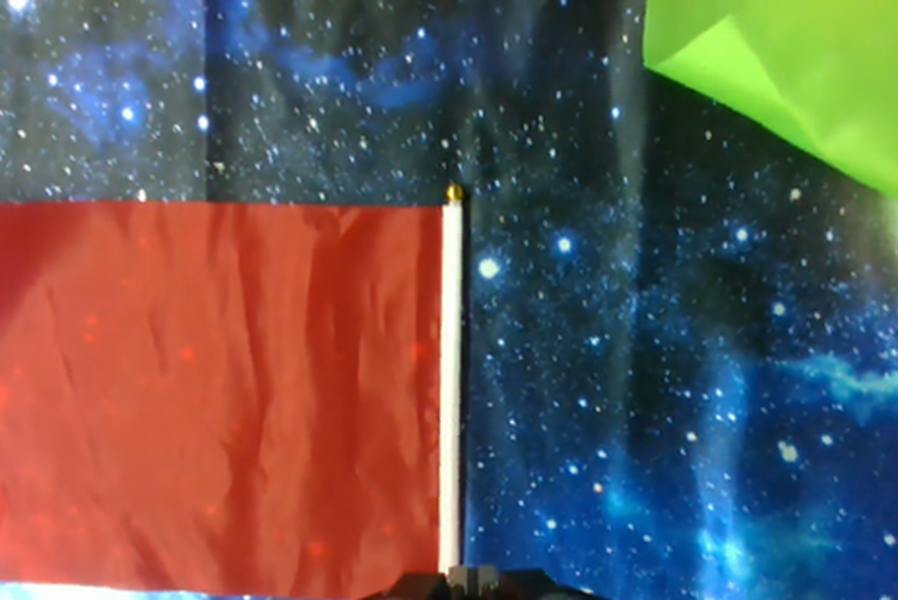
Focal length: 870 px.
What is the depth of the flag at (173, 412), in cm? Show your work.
Real size ≈ 19.8 cm
Edge pixels: (173, 204), (173, 589)
Size in pixels = 589 − 204 = 385 px
Depth = focal length × real size ÷ size in pixels = 870 × 19.8 ÷ 385 = 44.7 cm
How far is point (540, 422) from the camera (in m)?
0.430
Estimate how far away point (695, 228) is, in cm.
41.1
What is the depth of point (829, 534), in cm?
42.2
